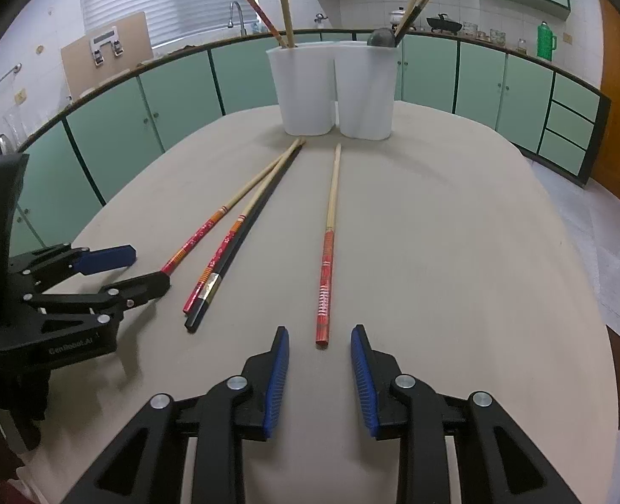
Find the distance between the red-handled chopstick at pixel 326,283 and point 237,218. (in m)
0.101 m
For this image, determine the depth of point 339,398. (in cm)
10.3 cm
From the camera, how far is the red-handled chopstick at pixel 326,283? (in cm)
14.6 cm
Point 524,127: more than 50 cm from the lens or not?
yes
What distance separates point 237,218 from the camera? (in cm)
20.6 cm
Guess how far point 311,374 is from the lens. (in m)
0.113 m
